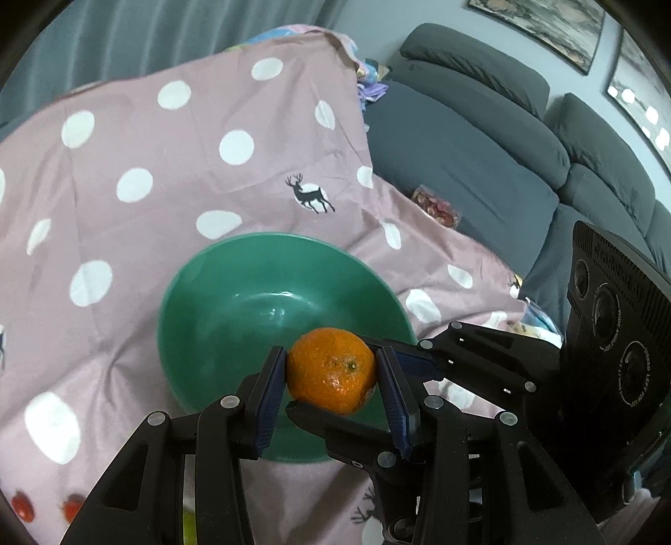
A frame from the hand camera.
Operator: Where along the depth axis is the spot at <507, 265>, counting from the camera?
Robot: 520 millimetres
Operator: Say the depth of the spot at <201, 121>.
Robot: 358 millimetres
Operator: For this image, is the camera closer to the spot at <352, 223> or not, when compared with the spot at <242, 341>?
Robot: no
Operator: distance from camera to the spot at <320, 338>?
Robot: 109 millimetres
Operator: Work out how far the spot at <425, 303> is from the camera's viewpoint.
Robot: 385 millimetres
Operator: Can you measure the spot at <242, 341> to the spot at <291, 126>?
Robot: 409 millimetres
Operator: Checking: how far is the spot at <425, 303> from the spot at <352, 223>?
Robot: 201 millimetres
